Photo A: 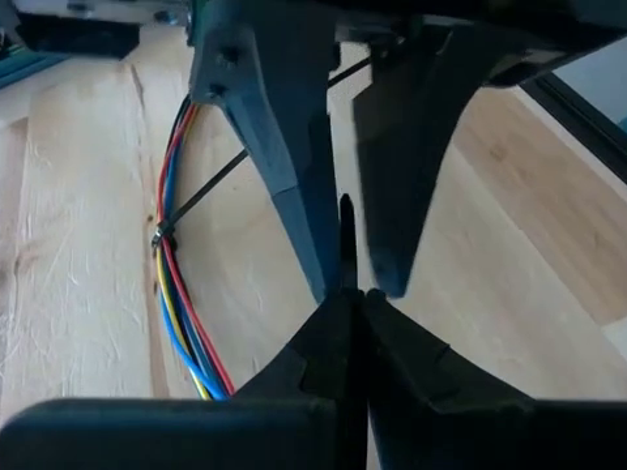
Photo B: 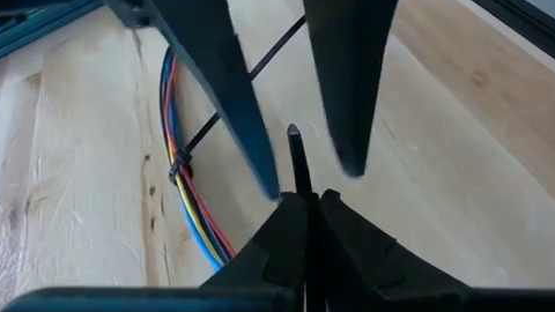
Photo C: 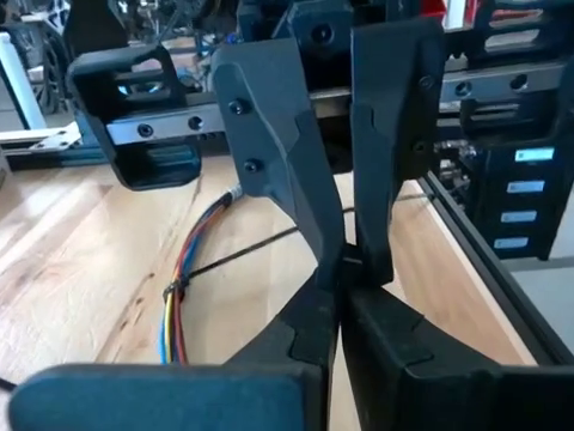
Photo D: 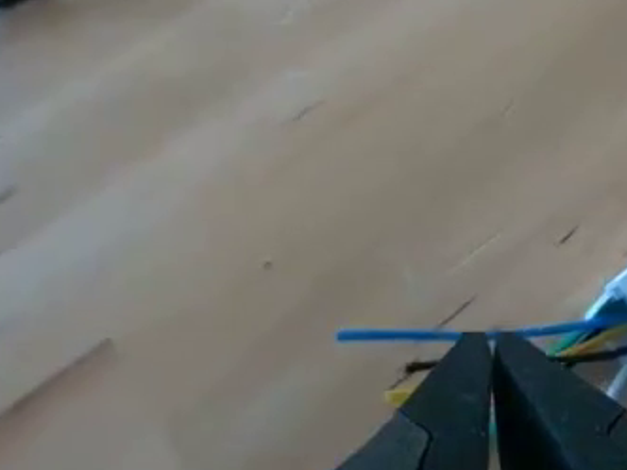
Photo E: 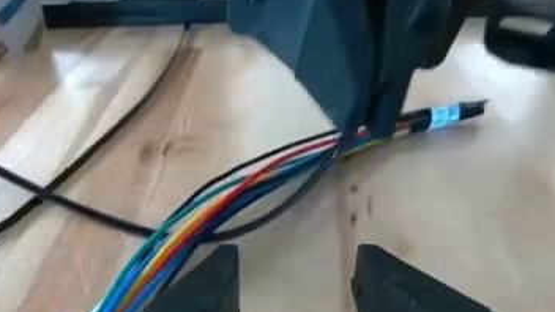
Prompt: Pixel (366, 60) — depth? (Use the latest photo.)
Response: 11.9 cm

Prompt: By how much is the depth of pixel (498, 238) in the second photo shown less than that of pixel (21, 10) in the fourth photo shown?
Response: 8.7 cm

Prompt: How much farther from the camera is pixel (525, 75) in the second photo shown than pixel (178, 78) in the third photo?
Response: 4.5 cm

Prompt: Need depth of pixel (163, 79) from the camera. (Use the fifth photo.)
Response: 34.1 cm

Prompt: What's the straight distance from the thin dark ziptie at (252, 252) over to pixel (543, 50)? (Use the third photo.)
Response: 21.9 cm

